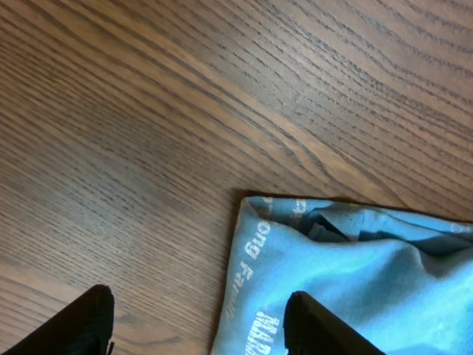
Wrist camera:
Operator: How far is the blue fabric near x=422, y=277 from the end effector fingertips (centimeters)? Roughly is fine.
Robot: 16cm
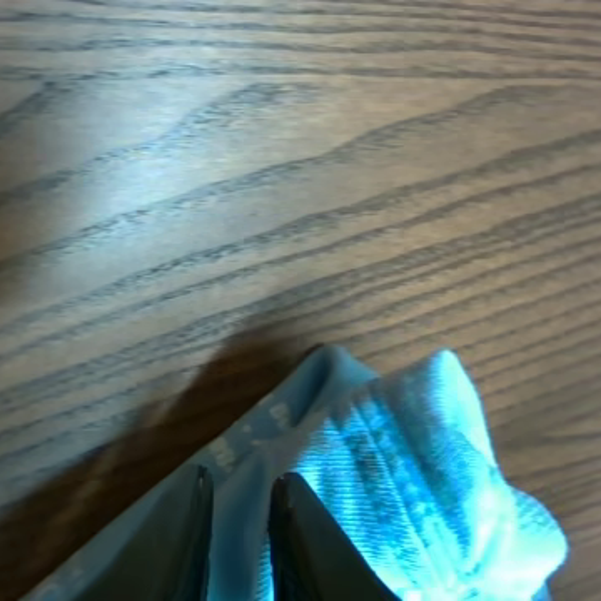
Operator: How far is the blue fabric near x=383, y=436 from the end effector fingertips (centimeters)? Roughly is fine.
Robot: 3cm
